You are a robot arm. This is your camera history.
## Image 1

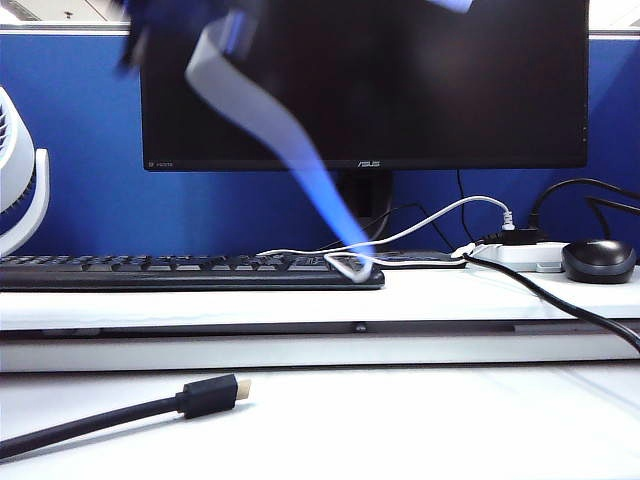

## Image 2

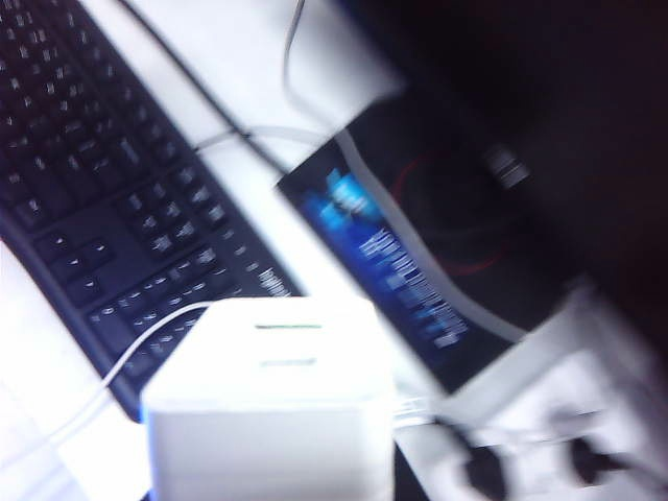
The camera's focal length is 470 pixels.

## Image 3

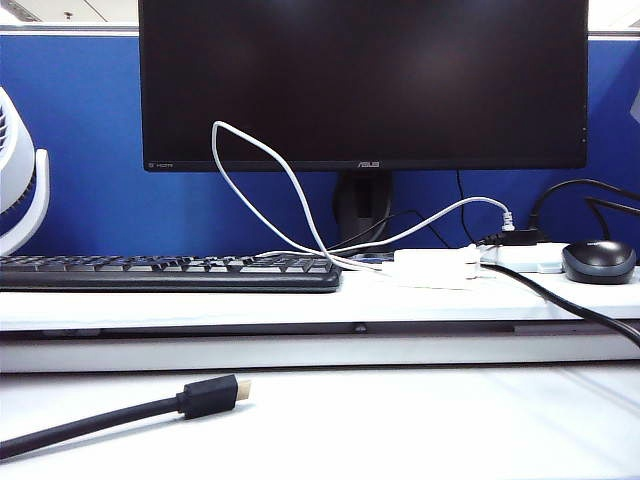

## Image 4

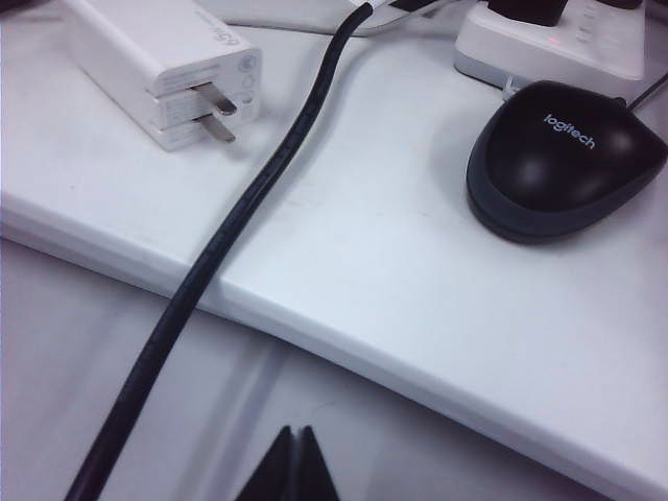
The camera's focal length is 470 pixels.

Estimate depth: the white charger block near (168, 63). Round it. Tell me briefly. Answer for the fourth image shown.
Around 15 centimetres.
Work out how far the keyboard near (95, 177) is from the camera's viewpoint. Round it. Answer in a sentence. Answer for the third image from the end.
That's 36 centimetres.
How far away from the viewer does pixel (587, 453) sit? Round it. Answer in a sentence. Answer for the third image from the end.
That's 37 centimetres.
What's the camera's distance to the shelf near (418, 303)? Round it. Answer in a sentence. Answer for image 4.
The camera is 15 centimetres from the shelf near (418, 303).
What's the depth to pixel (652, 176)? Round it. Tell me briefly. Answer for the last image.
Roughly 18 centimetres.
